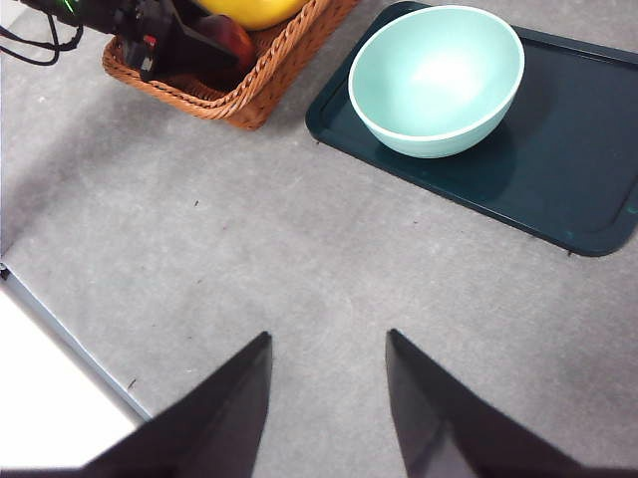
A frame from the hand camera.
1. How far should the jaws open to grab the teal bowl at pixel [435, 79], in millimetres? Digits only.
119
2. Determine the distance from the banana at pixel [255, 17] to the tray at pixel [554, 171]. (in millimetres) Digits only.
304
